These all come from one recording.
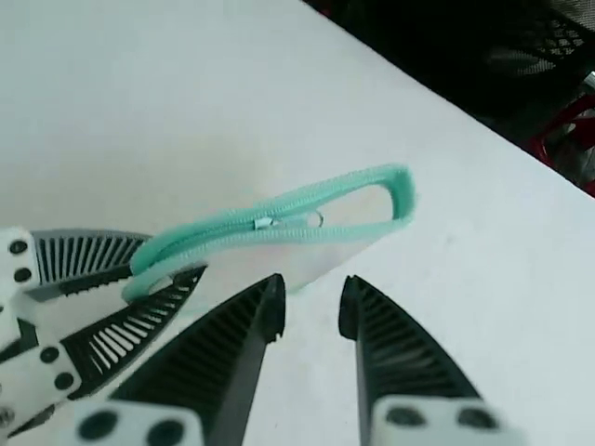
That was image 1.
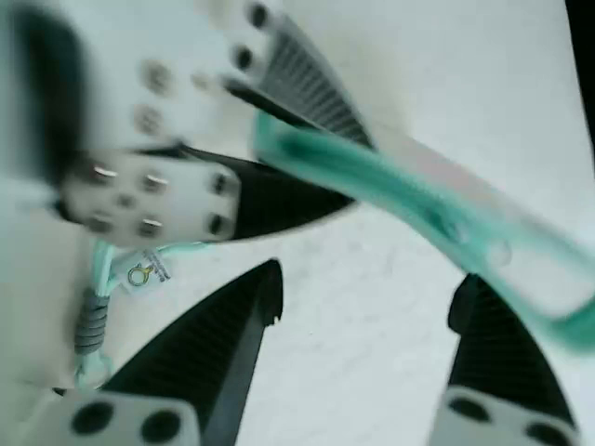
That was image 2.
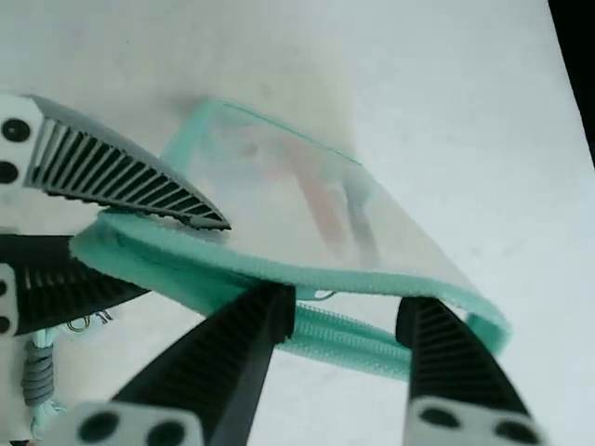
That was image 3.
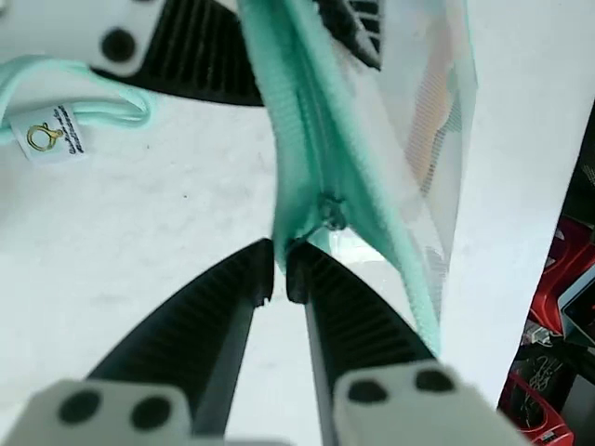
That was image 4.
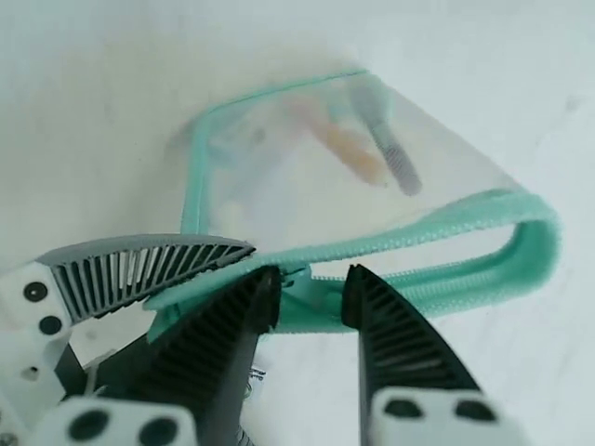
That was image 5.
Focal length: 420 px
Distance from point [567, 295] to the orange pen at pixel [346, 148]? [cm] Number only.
17
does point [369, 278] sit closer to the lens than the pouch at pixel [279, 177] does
yes
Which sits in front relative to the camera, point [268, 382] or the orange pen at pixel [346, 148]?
orange pen at pixel [346, 148]
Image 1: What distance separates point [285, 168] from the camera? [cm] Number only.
40
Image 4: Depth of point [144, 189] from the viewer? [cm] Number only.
24
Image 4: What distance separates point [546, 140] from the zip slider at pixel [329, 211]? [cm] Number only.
26
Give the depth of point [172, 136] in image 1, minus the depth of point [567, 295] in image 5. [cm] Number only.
13
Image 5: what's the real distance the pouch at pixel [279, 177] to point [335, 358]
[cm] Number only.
12
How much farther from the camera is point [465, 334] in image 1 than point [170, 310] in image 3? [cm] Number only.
12
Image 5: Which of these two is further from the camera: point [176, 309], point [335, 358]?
point [335, 358]
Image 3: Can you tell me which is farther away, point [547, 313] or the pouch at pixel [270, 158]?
point [547, 313]
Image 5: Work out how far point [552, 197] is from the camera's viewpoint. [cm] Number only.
26
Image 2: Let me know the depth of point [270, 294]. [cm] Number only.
13
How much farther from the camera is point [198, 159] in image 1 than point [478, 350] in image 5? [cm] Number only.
12
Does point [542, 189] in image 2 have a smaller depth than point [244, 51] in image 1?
yes
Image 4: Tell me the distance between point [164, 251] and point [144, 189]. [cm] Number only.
4
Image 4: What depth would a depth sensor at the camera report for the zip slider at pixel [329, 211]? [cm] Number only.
14
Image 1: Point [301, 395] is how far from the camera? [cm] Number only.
34
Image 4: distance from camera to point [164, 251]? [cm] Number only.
26
